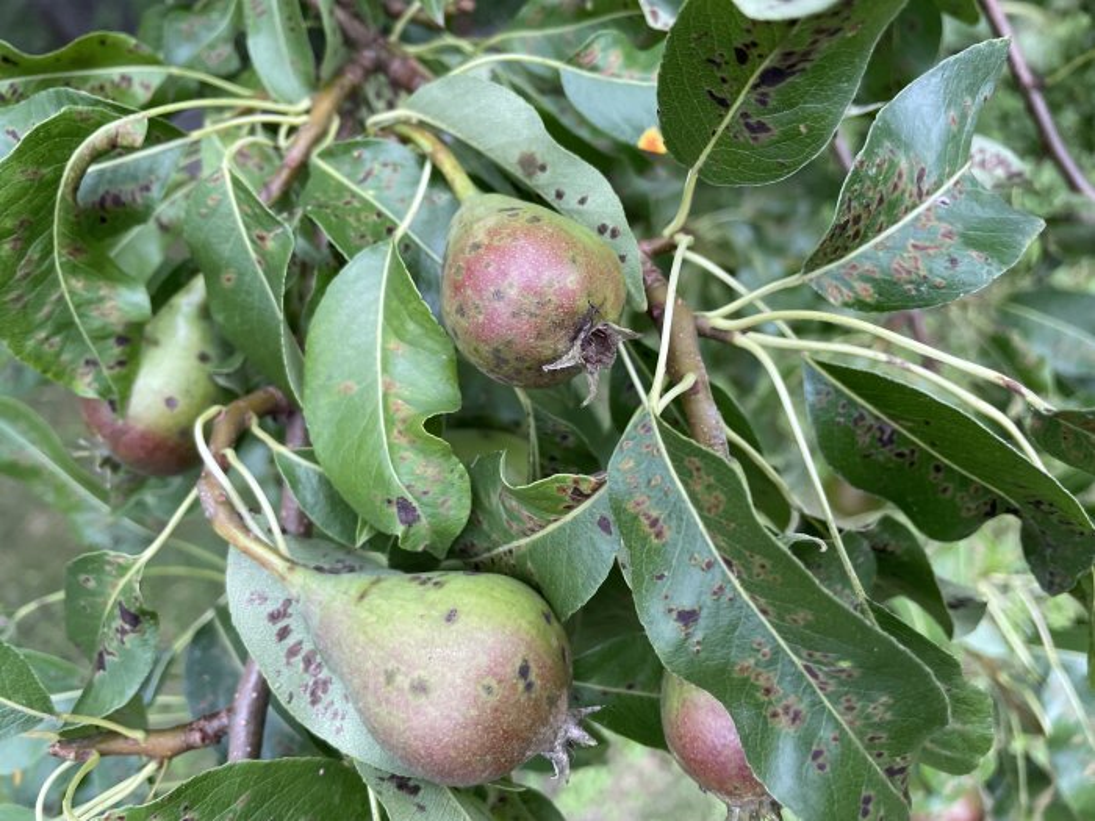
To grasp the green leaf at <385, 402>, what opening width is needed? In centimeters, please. about 2.9 cm
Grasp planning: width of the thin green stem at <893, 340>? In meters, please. about 0.002 m
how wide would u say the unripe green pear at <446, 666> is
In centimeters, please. about 3.8 cm
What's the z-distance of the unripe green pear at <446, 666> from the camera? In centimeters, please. about 26.3 cm
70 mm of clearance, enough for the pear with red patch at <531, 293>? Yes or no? yes
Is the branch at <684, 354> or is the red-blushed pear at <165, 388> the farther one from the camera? the red-blushed pear
